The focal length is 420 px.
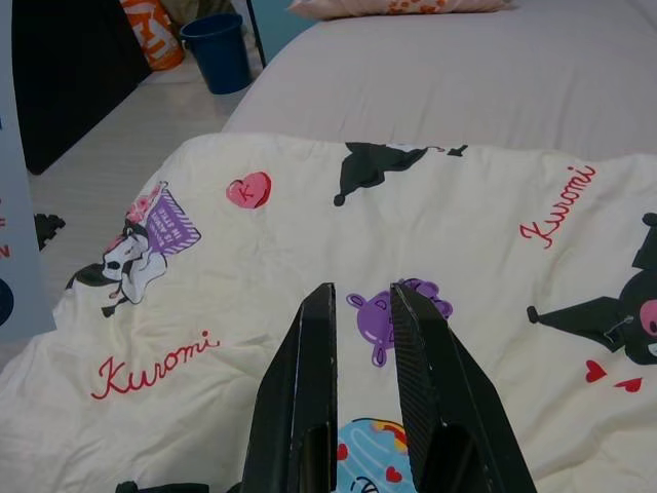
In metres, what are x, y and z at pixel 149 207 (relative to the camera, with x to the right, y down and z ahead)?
(-0.276, -0.066, 0.649)

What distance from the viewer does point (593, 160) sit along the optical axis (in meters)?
0.612

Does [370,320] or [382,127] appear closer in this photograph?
[370,320]

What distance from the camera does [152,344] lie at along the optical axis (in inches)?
19.31

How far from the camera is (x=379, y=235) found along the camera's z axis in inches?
21.93

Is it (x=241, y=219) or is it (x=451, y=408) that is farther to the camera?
(x=241, y=219)

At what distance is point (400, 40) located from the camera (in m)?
1.018

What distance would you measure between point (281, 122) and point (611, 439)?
668 mm

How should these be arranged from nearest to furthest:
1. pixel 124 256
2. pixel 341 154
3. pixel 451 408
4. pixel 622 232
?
pixel 451 408
pixel 622 232
pixel 124 256
pixel 341 154

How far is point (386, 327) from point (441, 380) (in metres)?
0.405

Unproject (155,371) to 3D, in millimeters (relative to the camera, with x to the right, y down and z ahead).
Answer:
(-191, 132, 468)

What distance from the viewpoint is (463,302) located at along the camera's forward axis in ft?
1.573

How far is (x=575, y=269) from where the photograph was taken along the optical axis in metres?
0.478

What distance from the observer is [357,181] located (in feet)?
2.022

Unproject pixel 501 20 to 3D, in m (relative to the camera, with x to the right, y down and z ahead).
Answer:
(0.434, -0.584, 1.058)

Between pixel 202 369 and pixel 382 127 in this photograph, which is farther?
pixel 382 127

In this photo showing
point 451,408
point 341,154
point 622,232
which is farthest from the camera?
point 341,154

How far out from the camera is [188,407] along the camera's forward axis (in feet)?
1.429

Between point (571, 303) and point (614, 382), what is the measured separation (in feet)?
0.295

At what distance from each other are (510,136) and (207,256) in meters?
0.506

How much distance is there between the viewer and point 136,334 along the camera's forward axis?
501 mm

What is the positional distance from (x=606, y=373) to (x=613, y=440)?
0.204 ft

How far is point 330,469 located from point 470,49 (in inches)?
40.91
